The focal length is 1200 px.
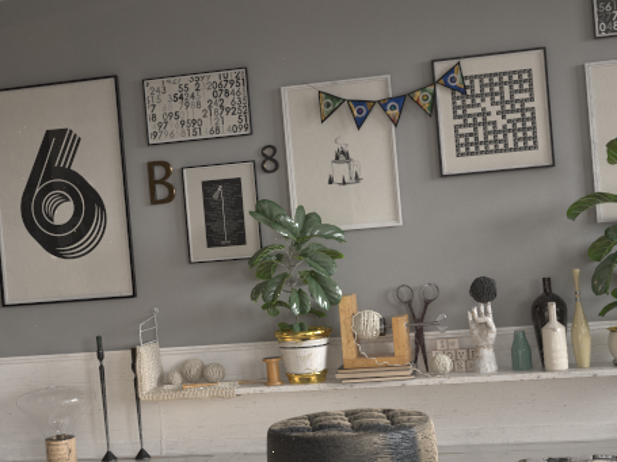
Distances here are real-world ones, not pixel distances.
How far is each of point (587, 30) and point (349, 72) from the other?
1224 mm

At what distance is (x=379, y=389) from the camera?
6.36 metres

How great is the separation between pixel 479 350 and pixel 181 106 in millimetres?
2067

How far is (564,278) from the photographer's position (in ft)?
20.2

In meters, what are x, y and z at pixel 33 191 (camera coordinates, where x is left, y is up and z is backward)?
(1.56, 0.22, -6.72)

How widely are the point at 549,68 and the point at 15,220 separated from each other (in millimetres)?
3039

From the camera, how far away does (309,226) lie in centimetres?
613

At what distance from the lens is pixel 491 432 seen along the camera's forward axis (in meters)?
6.23

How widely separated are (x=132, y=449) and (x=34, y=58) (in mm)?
2264

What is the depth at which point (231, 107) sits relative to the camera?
21.2 feet

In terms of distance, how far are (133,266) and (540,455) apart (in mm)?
2401

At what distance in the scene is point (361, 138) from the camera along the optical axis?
6.33 metres

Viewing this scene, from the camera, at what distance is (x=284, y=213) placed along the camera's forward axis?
19.9ft

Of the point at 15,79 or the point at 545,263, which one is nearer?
the point at 545,263

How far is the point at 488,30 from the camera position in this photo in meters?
6.21

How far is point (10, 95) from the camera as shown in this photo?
6737mm

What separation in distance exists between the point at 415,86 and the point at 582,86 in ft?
2.75

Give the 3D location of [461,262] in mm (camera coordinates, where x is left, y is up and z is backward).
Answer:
(-792, -162, -6260)

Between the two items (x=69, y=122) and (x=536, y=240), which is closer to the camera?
(x=536, y=240)

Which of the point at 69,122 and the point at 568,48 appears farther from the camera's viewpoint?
the point at 69,122

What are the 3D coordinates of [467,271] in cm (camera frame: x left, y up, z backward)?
(-82, -21, -626)
